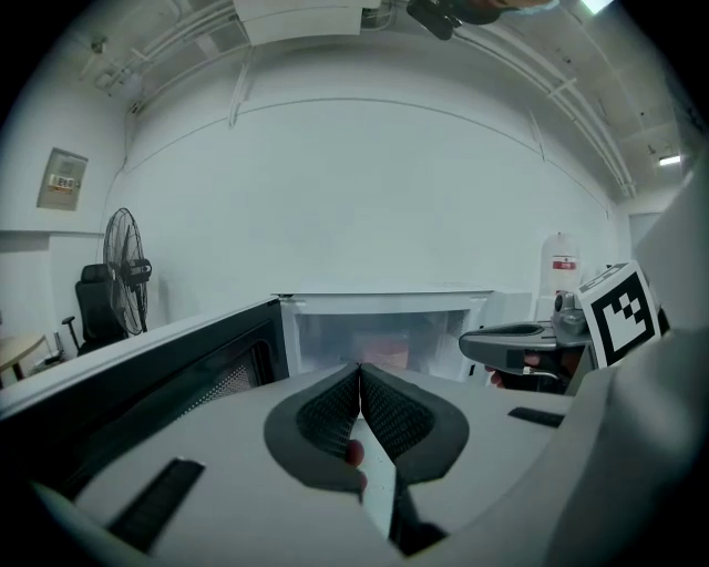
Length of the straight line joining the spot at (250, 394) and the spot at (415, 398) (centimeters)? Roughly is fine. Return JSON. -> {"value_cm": 8}
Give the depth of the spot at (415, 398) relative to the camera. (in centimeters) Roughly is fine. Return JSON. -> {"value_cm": 6}
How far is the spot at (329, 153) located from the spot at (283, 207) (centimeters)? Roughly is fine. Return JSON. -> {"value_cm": 20}
